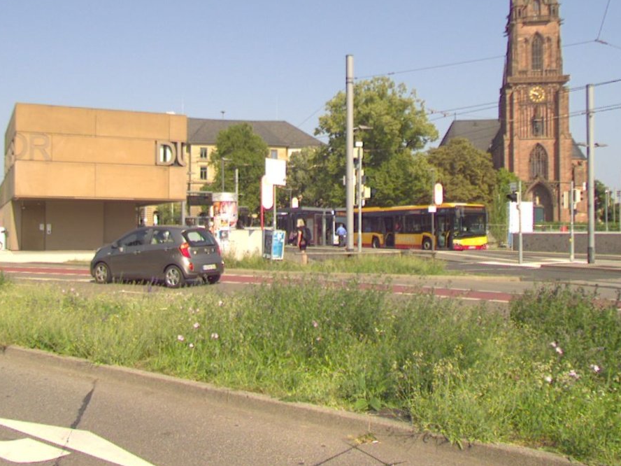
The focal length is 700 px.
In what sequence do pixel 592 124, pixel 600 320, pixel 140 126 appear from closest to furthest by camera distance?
pixel 600 320 → pixel 592 124 → pixel 140 126

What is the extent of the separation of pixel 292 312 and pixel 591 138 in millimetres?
24712

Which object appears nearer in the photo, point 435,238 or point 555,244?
point 435,238

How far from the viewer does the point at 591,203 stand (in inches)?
1145

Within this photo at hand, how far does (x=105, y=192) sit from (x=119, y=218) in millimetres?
4474

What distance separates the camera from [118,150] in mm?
36960

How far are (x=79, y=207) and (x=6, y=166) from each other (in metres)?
6.43

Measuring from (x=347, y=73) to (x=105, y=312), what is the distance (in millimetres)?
16361

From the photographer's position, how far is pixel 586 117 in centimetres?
2908

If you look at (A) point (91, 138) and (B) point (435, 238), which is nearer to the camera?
(A) point (91, 138)

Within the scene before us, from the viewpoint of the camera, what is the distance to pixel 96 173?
1434 inches

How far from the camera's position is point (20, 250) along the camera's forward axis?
38.0 m

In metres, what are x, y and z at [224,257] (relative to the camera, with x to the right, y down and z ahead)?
(-2.11, 0.58, 16.94)

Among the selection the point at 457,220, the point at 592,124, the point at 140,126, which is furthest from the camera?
the point at 457,220

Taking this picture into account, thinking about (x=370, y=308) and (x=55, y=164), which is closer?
(x=370, y=308)

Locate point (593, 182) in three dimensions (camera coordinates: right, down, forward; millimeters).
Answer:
(11396, -2017, 29097)

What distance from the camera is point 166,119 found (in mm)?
38151

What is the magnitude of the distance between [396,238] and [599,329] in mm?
39839

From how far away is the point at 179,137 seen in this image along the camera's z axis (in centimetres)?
3846

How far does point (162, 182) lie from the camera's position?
38000mm

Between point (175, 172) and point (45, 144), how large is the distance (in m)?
7.01

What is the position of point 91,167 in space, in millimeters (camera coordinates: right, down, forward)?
(-11652, -3385, 36314)

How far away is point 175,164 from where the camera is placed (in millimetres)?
38555
